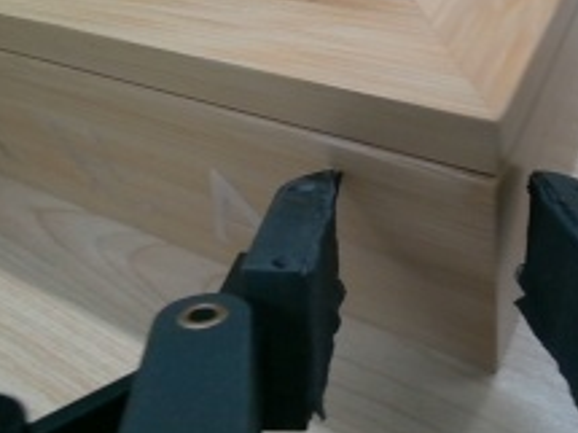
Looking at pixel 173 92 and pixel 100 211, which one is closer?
pixel 173 92

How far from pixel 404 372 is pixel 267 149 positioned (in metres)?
0.076

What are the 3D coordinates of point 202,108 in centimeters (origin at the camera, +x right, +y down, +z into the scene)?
(-1.4, -1.8, 10.2)

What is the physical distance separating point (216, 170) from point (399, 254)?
0.139 ft

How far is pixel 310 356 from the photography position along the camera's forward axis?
7.2 centimetres

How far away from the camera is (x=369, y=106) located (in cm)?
7.8

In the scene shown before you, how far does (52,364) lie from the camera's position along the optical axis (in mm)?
180

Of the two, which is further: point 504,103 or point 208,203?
point 208,203

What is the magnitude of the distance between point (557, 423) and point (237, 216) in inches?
3.48

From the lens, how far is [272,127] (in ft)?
0.311

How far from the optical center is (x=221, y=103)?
0.320ft

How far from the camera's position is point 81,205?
0.213 meters

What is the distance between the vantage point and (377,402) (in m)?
0.145

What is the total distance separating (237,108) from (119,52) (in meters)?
0.023

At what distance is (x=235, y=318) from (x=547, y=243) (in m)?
0.045

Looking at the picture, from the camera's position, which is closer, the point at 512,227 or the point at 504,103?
the point at 504,103

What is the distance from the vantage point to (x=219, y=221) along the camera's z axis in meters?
0.156

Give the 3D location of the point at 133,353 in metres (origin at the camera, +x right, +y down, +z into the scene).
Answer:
(-0.042, 0.038, 0.174)

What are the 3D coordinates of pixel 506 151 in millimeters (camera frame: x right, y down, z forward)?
(29, -9, 75)

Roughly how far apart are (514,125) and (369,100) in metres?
0.020

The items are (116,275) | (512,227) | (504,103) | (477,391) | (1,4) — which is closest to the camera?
(504,103)

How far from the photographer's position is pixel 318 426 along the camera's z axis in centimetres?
14.6

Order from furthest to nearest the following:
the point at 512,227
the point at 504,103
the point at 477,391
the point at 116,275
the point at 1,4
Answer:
the point at 116,275 > the point at 477,391 > the point at 1,4 > the point at 512,227 > the point at 504,103
